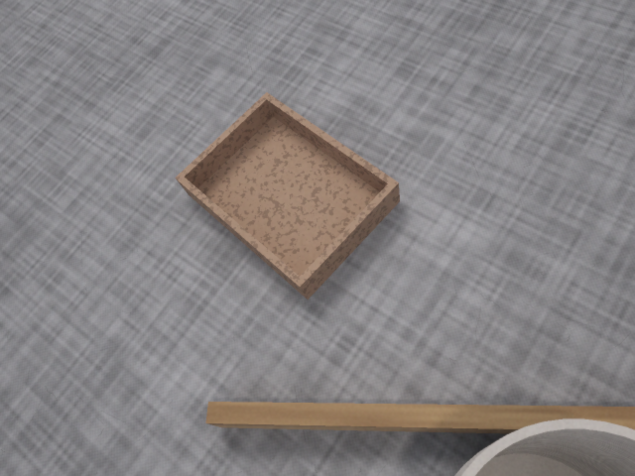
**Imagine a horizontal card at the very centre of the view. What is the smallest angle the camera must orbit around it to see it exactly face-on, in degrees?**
27

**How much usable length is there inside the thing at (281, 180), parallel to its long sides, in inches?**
3.6

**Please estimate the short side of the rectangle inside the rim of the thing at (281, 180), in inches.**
2.6

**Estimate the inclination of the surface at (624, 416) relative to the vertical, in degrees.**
90

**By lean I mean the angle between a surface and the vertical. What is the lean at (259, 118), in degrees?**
0

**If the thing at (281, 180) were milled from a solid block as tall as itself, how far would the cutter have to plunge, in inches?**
0.6

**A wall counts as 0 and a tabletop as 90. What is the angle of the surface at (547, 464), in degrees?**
89

